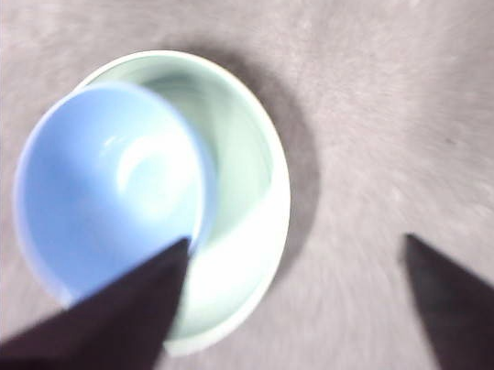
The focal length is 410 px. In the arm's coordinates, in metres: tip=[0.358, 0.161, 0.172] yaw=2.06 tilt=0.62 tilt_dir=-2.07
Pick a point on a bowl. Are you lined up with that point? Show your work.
Bowl: at (106, 187)
Where the gripper would land if lowered straight down: (380, 227)
Error right in the picture ≈ -0.190 m
Error up in the picture ≈ 0.024 m
Picture right, in the arm's axes = (cos(yaw), sin(yaw)) = (cos(2.06), sin(2.06)) = (-0.470, 0.883)
Picture up, in the arm's axes = (-sin(yaw), cos(yaw)) = (-0.883, -0.470)
Move = error right × picture right + error up × picture up = -0.190 × (-0.470, 0.883) + 0.024 × (-0.883, -0.470) = (0.068, -0.179) m
Goal = tip + move = (0.358, 0.161) + (0.068, -0.179) = (0.426, -0.018) m
Length of the move = √(0.068² + (-0.179)²) = 0.191 m
Lined up (within 0.02 m)? 0.191 ≥ 0.02, so no
